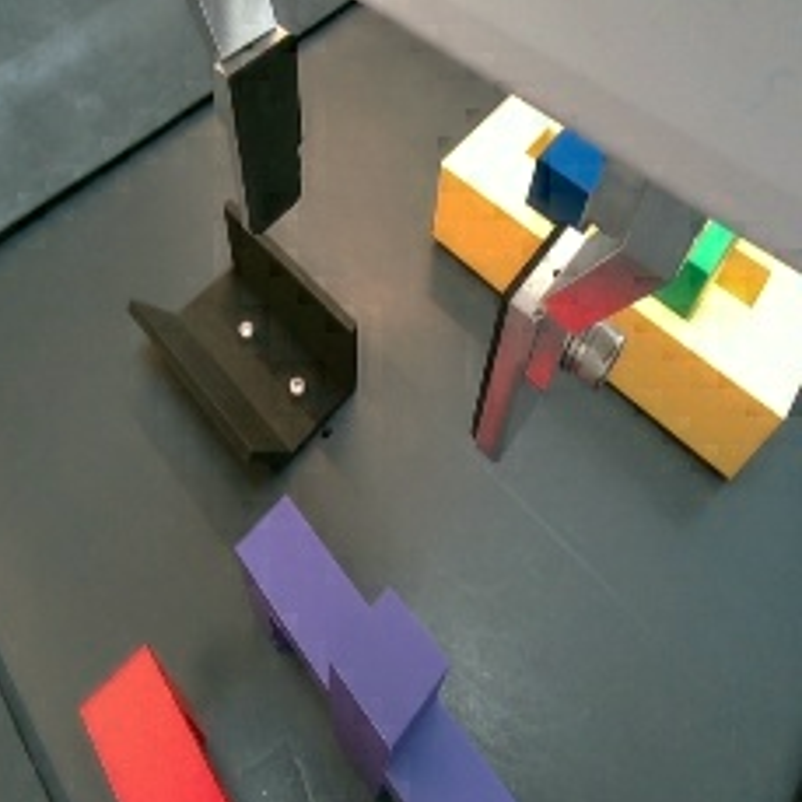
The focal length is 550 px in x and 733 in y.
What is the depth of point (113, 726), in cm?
20.9
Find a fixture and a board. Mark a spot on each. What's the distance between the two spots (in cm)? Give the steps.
Fixture: at (250, 358), depth: about 36.2 cm
Board: at (698, 376), depth: about 30.6 cm
Gap in the image plane: about 26.2 cm
Depth gap = 36.2 - 30.6 = 5.6 cm
Distance = sqrt(gap in the image plane^2 + depth gap^2) = sqrt(26.2^2 + 5.6^2) = 26.8 cm
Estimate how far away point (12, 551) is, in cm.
31.2
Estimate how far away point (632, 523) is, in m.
0.32
